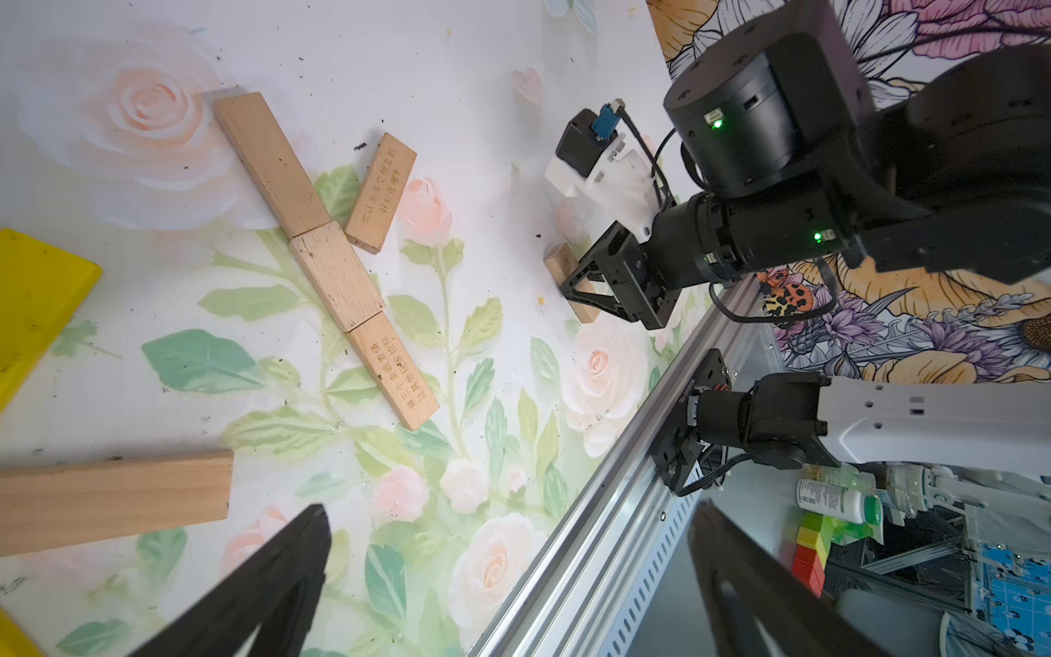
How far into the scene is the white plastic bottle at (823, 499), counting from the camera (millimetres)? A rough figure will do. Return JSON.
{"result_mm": 649}
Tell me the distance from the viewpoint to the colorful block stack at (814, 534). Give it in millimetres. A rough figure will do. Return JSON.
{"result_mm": 661}
